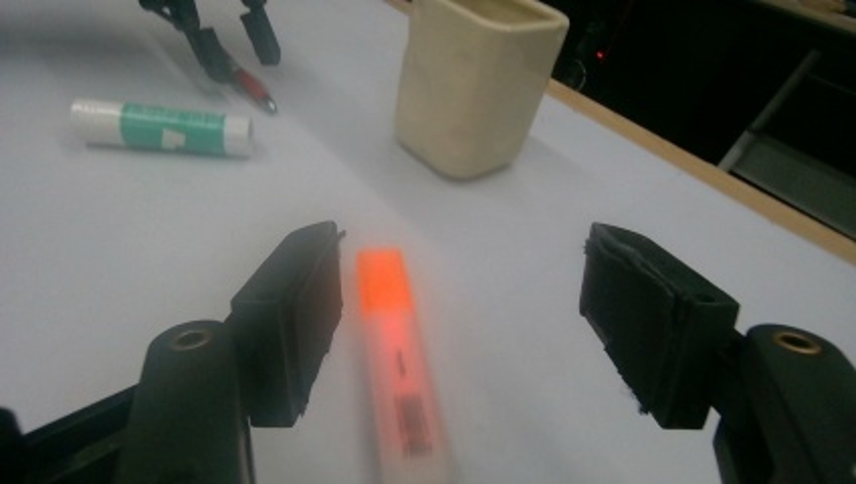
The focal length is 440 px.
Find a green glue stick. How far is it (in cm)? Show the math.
Position in the image: (130, 126)
Edges: (159, 150), (163, 107)
Apparent span = √((163 − 159)² + (150 − 107)²) = 43 px
True span ≈ 2.5 cm
Distance = focal length × true span ÷ apparent span = 440 × 2.5 ÷ 43 = 25.6 cm
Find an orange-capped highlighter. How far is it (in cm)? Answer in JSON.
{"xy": [408, 426], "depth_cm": 16.0}
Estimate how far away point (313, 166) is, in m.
0.292
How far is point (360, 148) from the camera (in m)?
0.318
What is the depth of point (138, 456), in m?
0.047
